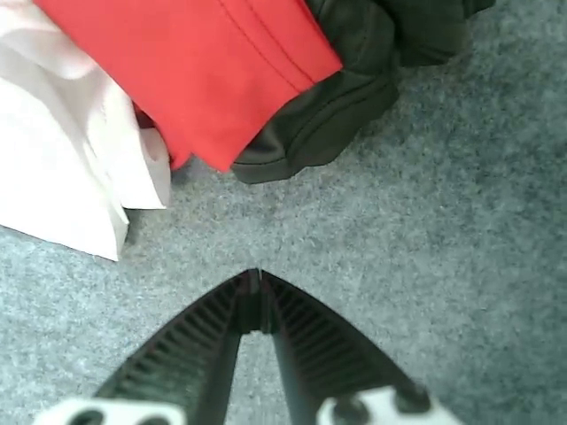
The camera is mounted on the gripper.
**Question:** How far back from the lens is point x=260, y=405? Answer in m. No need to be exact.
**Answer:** 0.21 metres

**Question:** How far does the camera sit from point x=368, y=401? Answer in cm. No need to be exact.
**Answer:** 8 centimetres

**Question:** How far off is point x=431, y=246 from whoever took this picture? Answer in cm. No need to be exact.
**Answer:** 18 centimetres

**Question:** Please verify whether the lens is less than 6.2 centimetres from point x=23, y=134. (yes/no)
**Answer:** no

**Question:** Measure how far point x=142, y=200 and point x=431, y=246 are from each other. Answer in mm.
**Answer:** 129 millimetres

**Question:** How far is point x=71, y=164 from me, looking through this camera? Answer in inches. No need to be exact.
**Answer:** 6 inches

